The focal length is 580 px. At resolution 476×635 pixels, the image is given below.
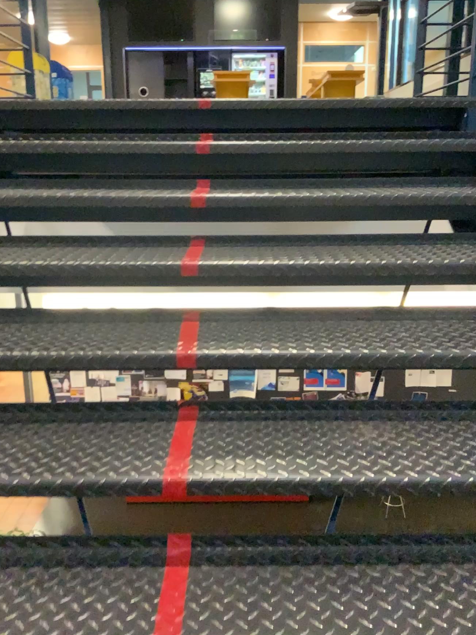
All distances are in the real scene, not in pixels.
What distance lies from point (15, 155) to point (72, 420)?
1.30 metres

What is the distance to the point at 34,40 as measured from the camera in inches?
139

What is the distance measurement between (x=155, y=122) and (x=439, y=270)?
140 cm

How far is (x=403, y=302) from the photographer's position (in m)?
1.74

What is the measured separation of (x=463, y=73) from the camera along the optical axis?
8.59 feet

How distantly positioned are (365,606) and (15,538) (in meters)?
0.73

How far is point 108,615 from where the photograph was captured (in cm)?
106

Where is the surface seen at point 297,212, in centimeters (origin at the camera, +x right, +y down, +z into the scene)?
(21, -37, 204)

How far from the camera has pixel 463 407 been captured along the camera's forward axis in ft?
4.85

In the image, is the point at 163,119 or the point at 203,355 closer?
the point at 203,355

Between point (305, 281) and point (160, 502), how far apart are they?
80 cm

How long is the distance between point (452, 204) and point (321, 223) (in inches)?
17.7

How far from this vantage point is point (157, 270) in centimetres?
172

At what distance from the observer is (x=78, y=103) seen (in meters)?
2.48

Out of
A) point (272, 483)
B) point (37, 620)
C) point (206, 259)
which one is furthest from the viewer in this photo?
point (206, 259)

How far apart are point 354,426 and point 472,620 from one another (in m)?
0.47

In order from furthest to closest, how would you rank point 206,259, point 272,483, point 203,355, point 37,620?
point 206,259, point 203,355, point 272,483, point 37,620

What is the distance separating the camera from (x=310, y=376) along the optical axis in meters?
1.45

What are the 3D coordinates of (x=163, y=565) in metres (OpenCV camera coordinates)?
(-0.15, 0.49, 1.17)

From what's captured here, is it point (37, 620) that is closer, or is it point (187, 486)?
point (37, 620)

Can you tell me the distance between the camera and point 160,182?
2.18m

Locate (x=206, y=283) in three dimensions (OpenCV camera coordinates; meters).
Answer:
(-0.10, -0.10, 1.79)
